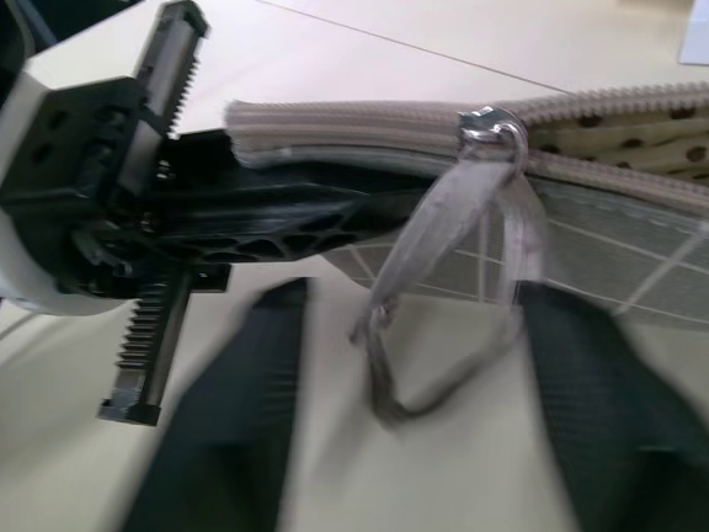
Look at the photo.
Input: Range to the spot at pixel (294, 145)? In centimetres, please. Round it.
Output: The spot at pixel (294, 145) sits about 10cm away.
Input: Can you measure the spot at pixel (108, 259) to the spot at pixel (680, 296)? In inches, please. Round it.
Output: Around 6in, point to point.
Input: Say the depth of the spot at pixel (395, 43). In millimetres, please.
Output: Around 330mm.
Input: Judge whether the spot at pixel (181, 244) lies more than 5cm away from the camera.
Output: Yes.
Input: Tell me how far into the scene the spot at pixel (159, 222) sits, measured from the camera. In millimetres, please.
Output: It's 117mm away.
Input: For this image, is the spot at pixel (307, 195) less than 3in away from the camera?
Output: No.
